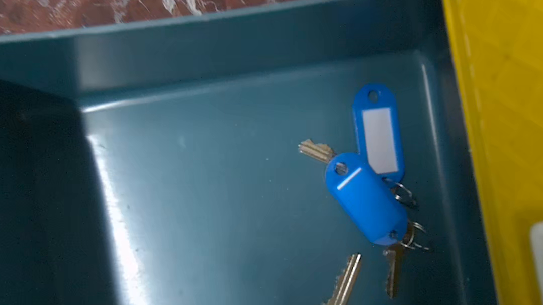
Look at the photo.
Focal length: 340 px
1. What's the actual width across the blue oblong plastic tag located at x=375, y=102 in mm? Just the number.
21
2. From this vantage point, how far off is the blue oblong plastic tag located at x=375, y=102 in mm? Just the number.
169
